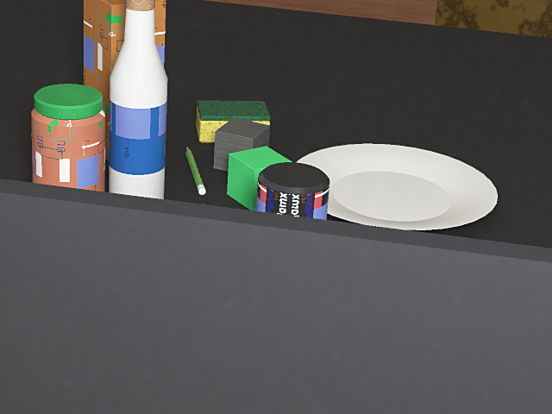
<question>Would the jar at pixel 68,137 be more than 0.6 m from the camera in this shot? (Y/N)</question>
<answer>Y.</answer>
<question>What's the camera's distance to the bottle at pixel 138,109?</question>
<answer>1.29 m.</answer>
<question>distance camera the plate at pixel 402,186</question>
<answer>1.43 m.</answer>
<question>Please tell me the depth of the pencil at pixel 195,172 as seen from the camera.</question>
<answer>1.42 m.</answer>
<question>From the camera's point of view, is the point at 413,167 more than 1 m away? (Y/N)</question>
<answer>Y.</answer>
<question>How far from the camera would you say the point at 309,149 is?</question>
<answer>1.52 m.</answer>
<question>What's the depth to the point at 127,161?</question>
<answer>1.32 m.</answer>
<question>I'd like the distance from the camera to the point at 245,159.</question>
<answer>1.35 m.</answer>
